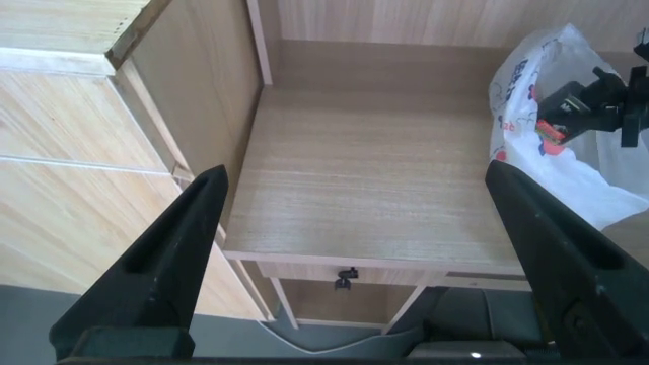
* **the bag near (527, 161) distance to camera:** 15.2 in
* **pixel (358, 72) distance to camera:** 25.3 in
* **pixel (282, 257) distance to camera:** 17.4 in
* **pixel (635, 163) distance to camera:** 17.8 in
